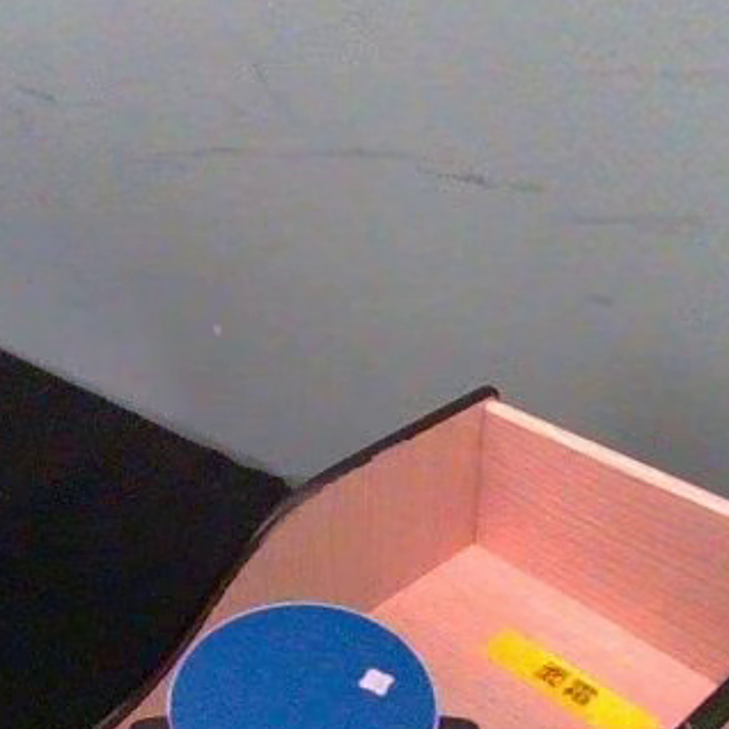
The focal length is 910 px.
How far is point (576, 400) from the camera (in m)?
0.336
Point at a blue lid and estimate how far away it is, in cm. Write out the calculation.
Pixel: (301, 707)
Edge pixels: (168, 709), (434, 709)
Apparent span = 434 - 168 = 266 px
Real span ≈ 4.5 cm
Distance from the camera = focal length × real span / apparent span = 910 × 4.5 / 266 = 15.4 cm
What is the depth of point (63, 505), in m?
0.485
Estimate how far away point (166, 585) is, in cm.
42.4
